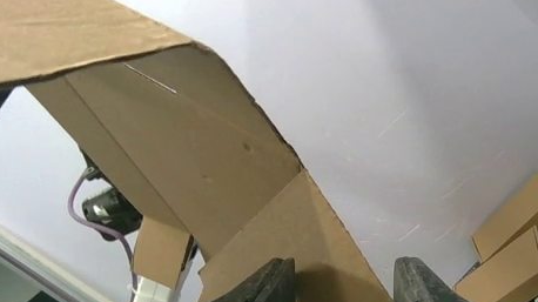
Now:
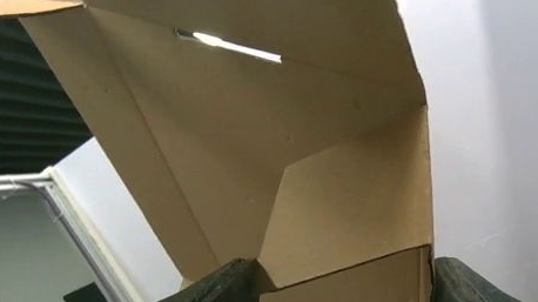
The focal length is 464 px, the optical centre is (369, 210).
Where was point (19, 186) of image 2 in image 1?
out of view
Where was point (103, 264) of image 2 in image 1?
[44, 271]
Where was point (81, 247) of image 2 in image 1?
[12, 261]
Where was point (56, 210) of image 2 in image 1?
out of view
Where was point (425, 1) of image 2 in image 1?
out of view
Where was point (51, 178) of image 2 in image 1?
out of view
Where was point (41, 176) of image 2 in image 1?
out of view
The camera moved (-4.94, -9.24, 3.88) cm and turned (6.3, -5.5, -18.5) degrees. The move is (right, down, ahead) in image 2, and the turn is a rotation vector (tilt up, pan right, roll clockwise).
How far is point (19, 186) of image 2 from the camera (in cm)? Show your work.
Match in image 1: out of view, so can't triangulate
Depth by eye ≈ 91.8 cm
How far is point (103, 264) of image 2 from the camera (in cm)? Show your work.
Match in image 1: (44, 271)
Lens distortion: too large to triangulate
Depth by eye ≈ 98.5 cm
